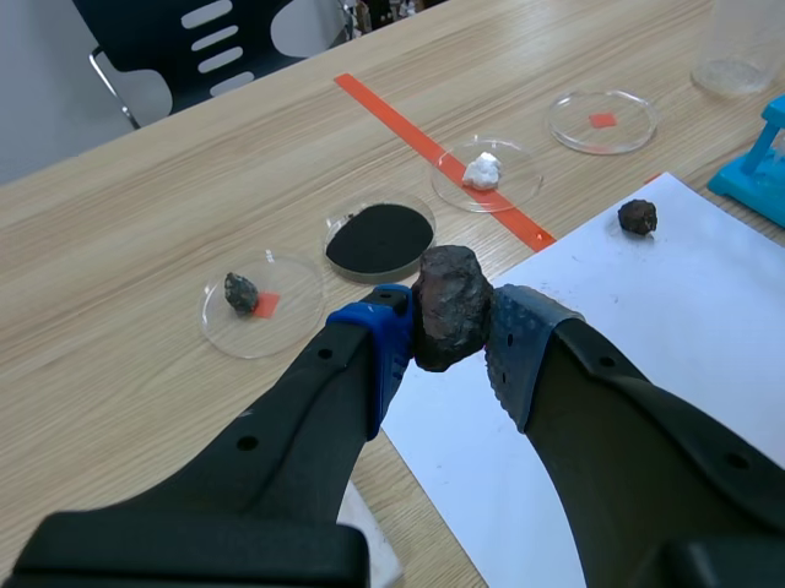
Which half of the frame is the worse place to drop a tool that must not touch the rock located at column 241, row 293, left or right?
left
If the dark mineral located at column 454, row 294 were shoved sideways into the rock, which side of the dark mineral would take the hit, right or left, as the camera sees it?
left
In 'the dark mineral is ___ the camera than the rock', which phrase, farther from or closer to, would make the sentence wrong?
farther from
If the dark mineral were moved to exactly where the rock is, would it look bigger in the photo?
no
